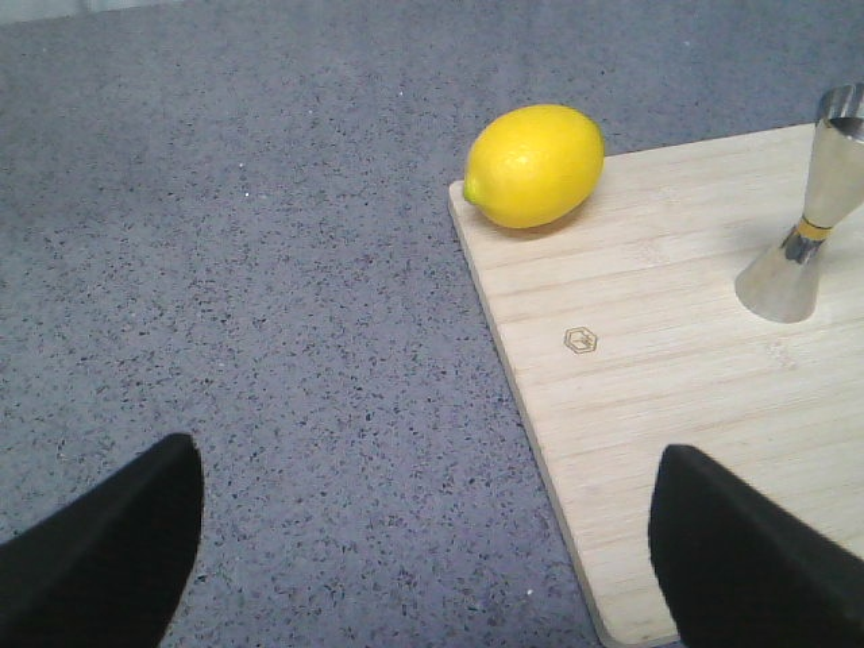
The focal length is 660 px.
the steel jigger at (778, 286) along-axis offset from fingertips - 22.5 centimetres
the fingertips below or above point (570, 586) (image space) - above
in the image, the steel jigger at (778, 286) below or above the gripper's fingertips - above
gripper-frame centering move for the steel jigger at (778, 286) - 18.1 centimetres to the right; 4.4 centimetres down
